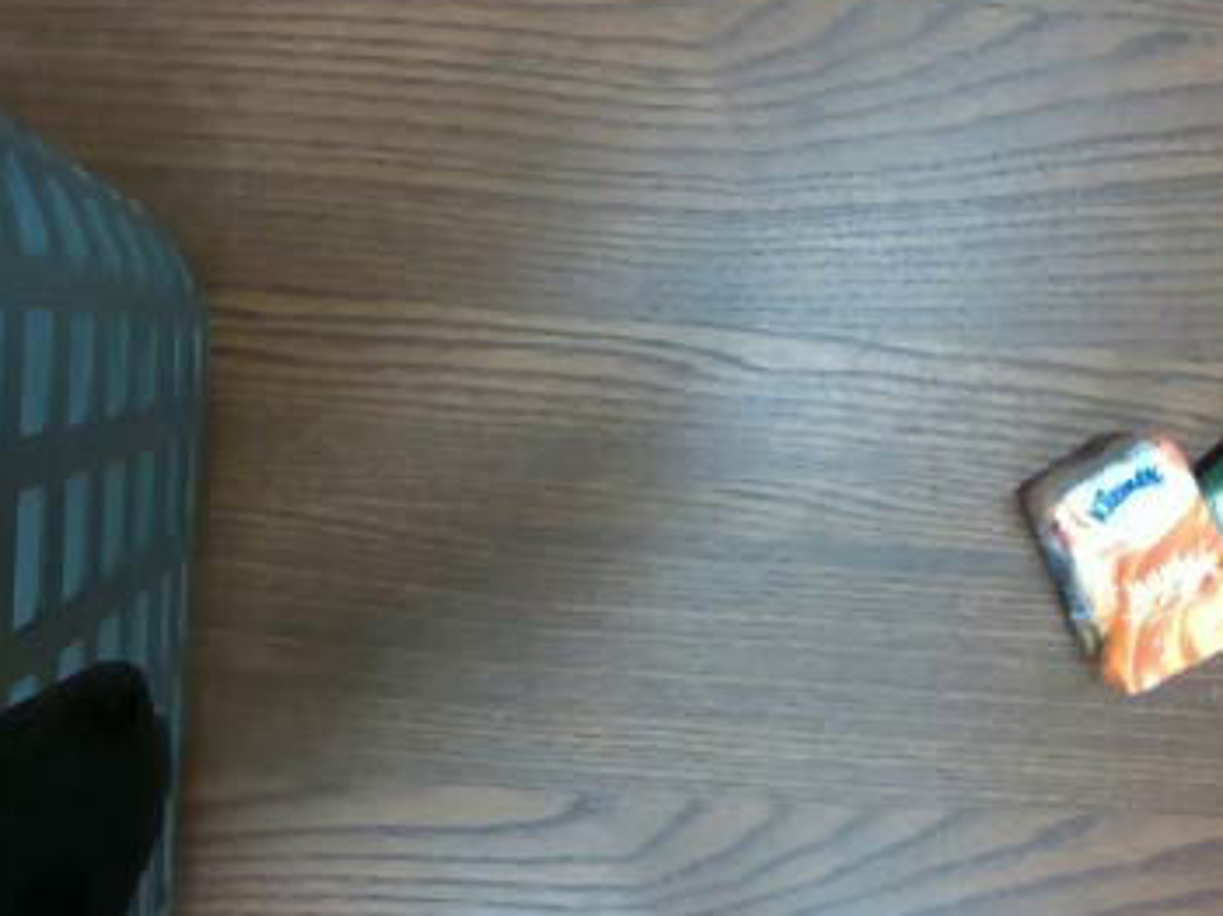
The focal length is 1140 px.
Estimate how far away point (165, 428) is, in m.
0.325
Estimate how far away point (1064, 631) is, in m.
0.405
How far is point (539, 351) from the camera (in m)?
0.389
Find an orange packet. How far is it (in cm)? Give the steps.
Position in the image: (1144, 568)
Edge pixels: (1083, 452), (1189, 665)
Size in the image = √((1189 − 1083)² + (665 − 452)²) = 238 px
Physical size ≈ 7.8 cm
Depth = focal length × physical size ÷ size in the image = 1140 × 7.8 ÷ 238 = 37.4 cm
